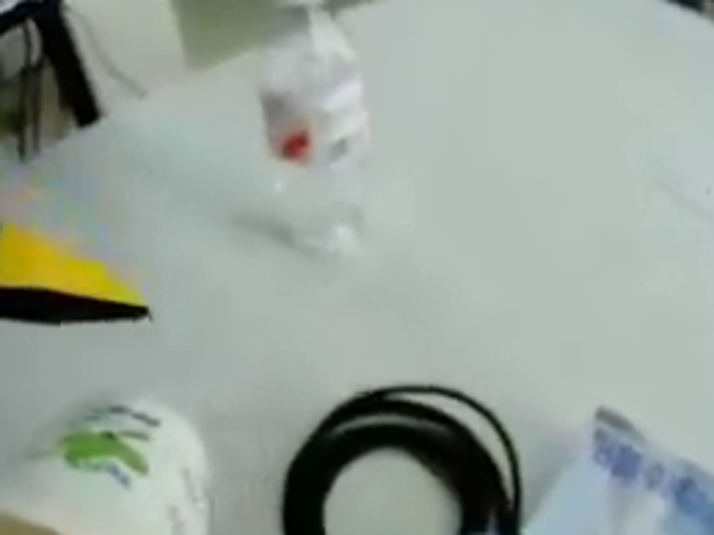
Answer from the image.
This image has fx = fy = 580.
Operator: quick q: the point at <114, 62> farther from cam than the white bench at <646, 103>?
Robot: yep
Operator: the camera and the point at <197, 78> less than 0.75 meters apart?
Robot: yep
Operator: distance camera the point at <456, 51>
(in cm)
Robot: It's roughly 60.4 centimeters from the lens.
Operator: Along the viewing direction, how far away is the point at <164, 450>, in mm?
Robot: Close to 140 millimeters.
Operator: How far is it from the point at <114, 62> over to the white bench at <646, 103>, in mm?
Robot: Close to 1723 millimeters.
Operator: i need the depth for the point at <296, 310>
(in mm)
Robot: The point at <296, 310> sits about 338 millimeters away.
